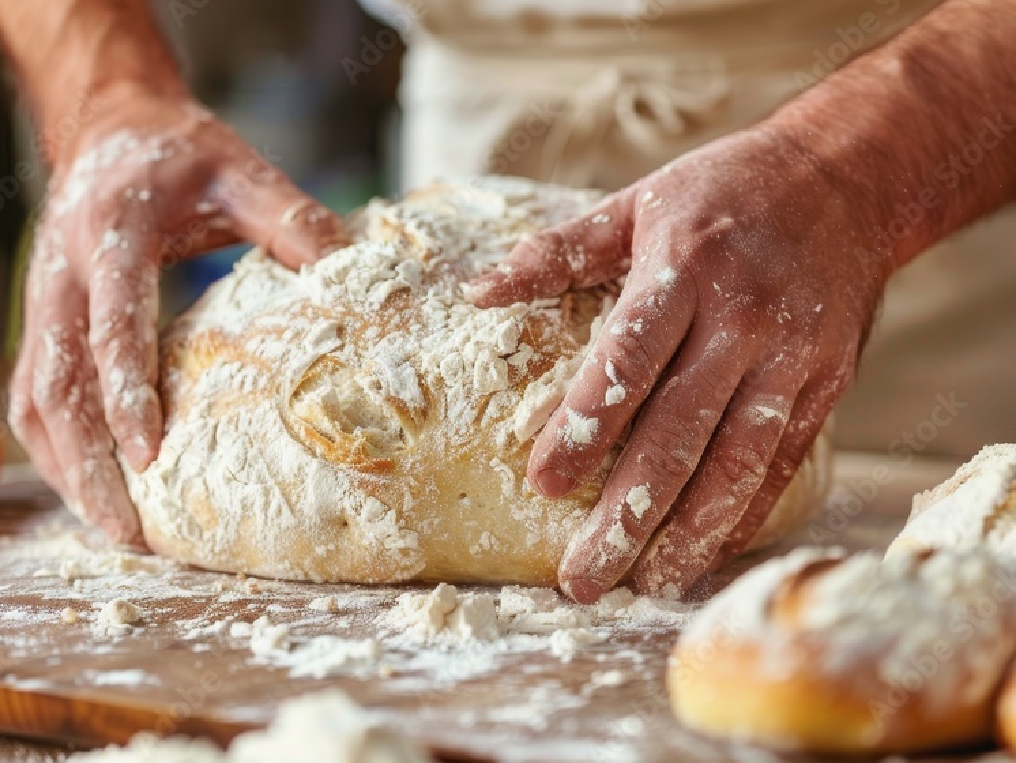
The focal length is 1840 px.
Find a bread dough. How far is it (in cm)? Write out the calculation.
Location: (382, 408)
Edges: (131, 473), (823, 440)
Size in the image = √((823 − 131)² + (473 − 440)²) = 693 px
Actual size ≈ 26.0 cm
Depth = focal length × actual size / size in the image = 1840 × 26.0 / 693 = 69.0 cm
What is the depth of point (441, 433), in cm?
67.9
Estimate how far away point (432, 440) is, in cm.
67.9
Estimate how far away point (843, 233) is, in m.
0.675
